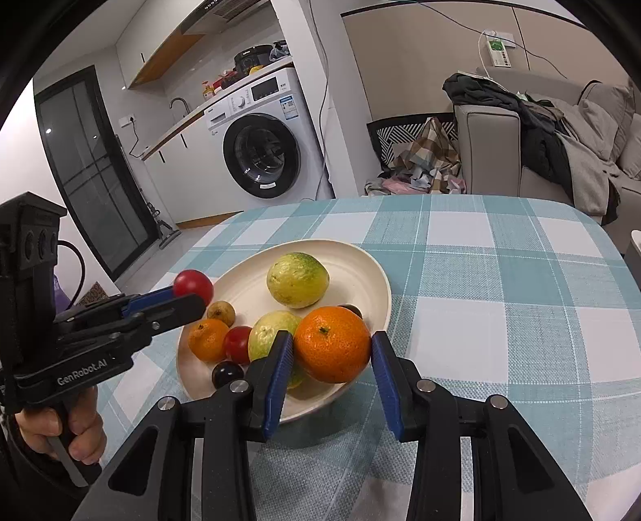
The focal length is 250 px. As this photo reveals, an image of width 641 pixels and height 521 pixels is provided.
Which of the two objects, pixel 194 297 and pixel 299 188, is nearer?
pixel 194 297

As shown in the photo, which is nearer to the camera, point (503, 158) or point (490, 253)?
point (490, 253)

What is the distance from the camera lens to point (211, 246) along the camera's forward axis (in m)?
0.423

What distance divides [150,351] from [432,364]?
30.8 cm

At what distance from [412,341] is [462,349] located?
0.126ft

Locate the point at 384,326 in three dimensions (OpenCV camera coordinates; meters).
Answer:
(0.040, 0.042, 0.152)

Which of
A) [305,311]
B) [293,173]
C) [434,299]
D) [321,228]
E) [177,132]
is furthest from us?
[177,132]

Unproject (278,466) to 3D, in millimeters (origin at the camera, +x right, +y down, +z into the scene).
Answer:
(-29, 129, 118)

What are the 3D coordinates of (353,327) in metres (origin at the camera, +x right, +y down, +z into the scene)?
(0.016, 0.032, 0.116)

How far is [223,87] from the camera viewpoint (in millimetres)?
1132

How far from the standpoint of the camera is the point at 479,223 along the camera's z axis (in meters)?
0.249

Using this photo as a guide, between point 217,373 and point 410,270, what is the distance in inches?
7.48

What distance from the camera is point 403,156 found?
1330mm

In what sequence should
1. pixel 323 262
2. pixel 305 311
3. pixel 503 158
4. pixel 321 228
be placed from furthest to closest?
pixel 503 158 → pixel 321 228 → pixel 323 262 → pixel 305 311

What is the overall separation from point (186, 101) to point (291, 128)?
1541 millimetres

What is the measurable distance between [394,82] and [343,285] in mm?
1455

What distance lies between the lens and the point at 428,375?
141 mm

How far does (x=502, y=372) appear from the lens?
120mm

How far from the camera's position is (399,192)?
1.138 metres

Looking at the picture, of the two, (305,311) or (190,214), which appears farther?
(190,214)

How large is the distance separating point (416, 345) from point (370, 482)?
0.100 metres

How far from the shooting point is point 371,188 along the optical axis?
1.253m

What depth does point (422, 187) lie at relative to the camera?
117.9cm
